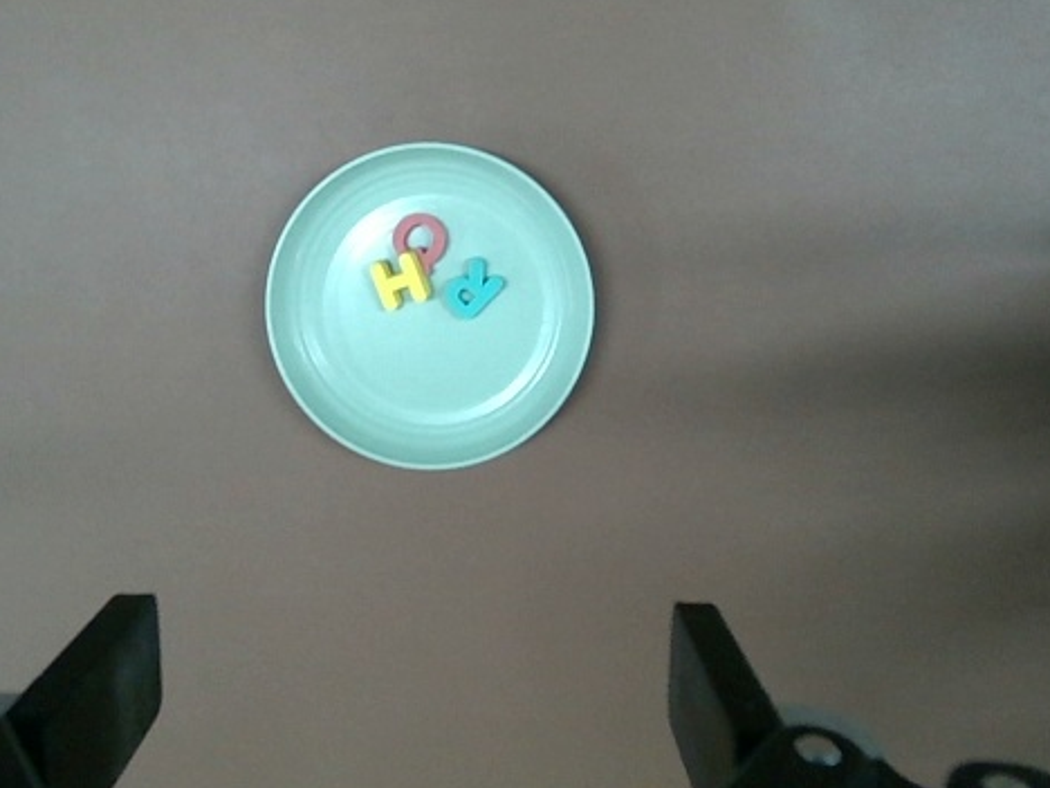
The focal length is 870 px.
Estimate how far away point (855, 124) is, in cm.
53.0
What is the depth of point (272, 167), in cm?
54.6
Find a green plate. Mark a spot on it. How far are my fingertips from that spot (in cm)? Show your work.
Where the fingertips would meet: at (416, 646), depth ≈ 16.4 cm
Green plate: at (420, 398), depth ≈ 55.4 cm
Ahead = object depth − fingertip depth = 55.4 − 16.4 = 39.0 cm
Right of the fingertips ≈ -2.2 cm
Down from the fingertips ≈ -1.0 cm
Straight-line distance = √(ahead² + right² + down²) = √(39.0² + (-2.2)² + (-1.0)²) = 39.1 cm
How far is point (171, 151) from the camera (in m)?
0.546
